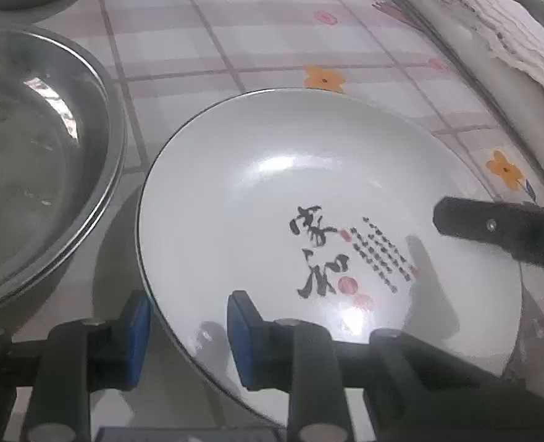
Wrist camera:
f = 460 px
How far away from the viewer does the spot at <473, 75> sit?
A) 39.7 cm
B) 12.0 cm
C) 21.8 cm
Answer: A
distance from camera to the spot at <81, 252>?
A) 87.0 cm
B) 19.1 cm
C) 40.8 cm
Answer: B
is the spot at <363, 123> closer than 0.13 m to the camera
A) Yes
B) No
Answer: B
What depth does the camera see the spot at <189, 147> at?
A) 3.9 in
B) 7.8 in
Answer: B
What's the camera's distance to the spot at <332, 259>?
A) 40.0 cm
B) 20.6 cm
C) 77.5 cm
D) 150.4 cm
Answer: B
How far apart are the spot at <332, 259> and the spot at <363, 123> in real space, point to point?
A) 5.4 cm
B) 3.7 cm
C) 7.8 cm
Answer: C
